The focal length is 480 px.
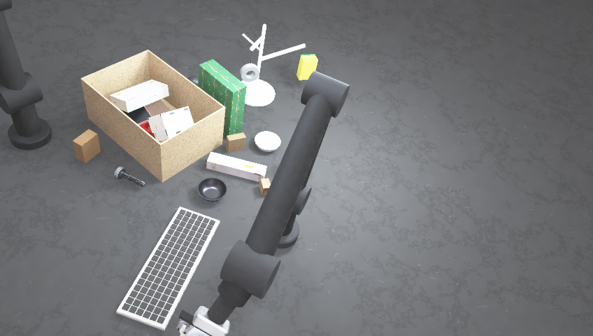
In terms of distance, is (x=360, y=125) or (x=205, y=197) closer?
(x=205, y=197)

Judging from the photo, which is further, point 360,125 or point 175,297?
point 360,125

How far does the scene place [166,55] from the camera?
193.7cm

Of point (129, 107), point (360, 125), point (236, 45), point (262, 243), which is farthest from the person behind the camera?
point (236, 45)

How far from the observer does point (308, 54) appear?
5.937ft

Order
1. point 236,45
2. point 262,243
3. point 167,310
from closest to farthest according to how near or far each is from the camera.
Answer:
point 262,243
point 167,310
point 236,45

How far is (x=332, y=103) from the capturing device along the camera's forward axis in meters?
1.121

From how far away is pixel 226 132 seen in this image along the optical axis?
1.670 metres

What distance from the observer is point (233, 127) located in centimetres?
165.9

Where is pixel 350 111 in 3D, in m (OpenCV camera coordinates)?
(0.214, -0.223, 1.906)

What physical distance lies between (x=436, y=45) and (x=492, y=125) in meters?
0.561

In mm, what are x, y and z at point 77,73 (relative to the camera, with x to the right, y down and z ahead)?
(-809, -350, 1778)

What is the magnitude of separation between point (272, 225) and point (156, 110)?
88.9cm

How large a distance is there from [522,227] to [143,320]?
49.56 inches

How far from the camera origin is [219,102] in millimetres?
1608

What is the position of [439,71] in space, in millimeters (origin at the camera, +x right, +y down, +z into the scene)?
(655, -440, 2207)

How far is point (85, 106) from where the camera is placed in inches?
65.85

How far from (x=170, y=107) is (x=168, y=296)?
2.449 ft

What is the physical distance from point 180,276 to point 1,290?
0.433m

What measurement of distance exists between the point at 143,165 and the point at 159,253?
0.341 meters

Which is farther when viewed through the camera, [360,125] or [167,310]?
[360,125]

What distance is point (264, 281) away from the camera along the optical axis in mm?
907

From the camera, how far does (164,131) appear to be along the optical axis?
1.475m
